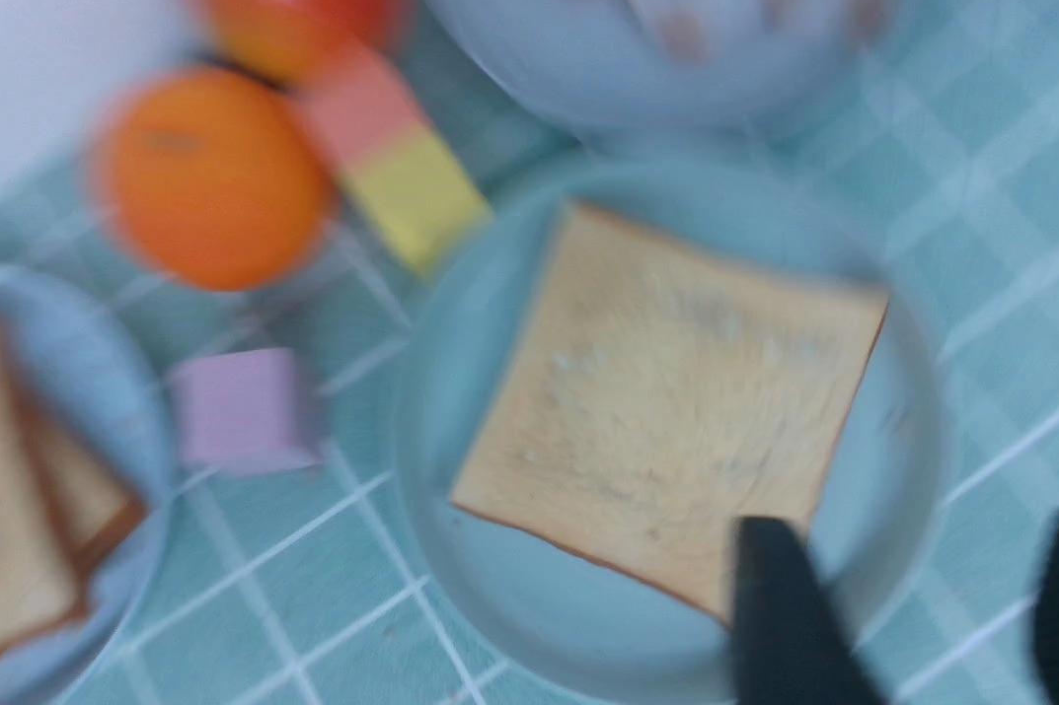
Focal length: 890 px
What's the grasp width for the purple cube seen at (242, 410)?
4.9 cm

How far apart are the toast seen at (666, 410) and the pale blue plate seen at (147, 430) in real space, point to point?
19.3 cm

Which is nearer to us in this shot, the pale blue plate seen at (147, 430) or the toast seen at (666, 410)?
the toast

What's the depth of the purple cube seen at (242, 410) in this frame?
29.3 cm

